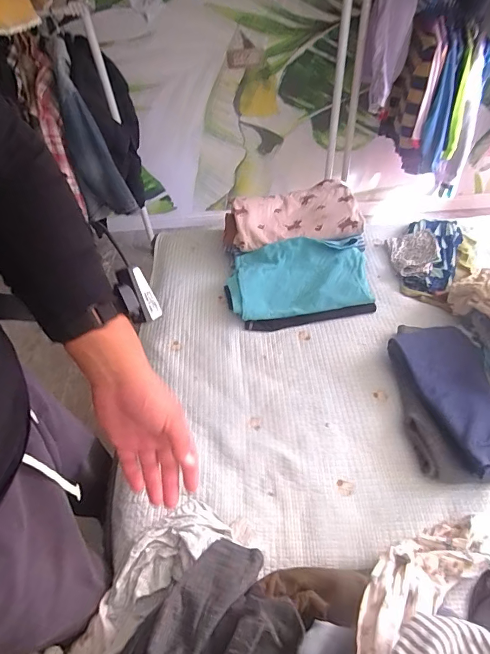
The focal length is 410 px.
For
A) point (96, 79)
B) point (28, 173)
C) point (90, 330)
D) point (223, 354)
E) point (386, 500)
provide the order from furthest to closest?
point (96, 79) > point (223, 354) > point (386, 500) > point (90, 330) > point (28, 173)

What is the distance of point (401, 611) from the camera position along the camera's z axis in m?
0.621

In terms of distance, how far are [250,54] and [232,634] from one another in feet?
6.613

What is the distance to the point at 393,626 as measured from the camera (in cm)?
59.8

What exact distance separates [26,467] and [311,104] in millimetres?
2023

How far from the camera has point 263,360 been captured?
107.9 centimetres

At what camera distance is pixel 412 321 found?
1107 mm

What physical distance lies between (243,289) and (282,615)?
77.9 centimetres

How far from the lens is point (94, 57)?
4.993 feet

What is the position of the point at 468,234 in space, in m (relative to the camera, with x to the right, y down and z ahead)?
(0.751, -0.313, 1.321)

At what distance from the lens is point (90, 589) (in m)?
0.698

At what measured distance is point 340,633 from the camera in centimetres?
63.3

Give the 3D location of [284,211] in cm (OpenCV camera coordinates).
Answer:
(12.8, -37.5, 127.8)

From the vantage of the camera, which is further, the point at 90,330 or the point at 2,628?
the point at 2,628

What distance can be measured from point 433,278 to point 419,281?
0.041 meters

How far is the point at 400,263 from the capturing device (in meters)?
1.209

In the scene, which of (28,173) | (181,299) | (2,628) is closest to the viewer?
(28,173)

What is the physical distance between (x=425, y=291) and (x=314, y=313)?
1.144 feet

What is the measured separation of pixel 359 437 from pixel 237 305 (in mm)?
476

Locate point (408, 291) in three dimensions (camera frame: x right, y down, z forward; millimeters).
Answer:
(487, -110, 1183)

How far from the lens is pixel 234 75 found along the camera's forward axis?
6.105 ft

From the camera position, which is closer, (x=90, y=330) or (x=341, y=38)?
(x=90, y=330)

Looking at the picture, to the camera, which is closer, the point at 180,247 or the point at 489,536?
the point at 489,536
